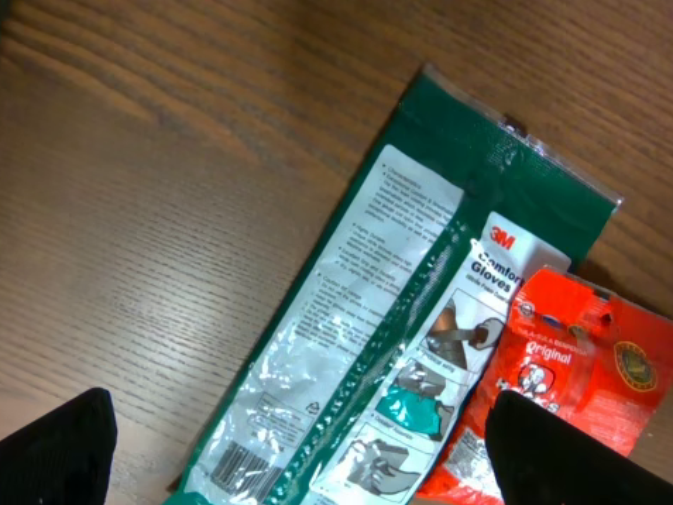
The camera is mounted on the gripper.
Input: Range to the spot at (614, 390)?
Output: Roughly 26.2 centimetres.
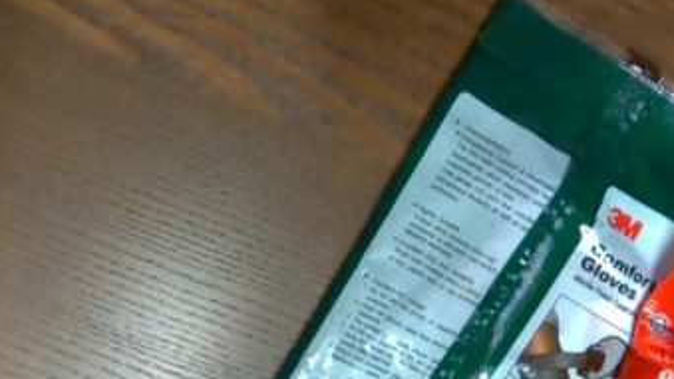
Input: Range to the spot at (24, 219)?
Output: Roughly 25.7 centimetres.
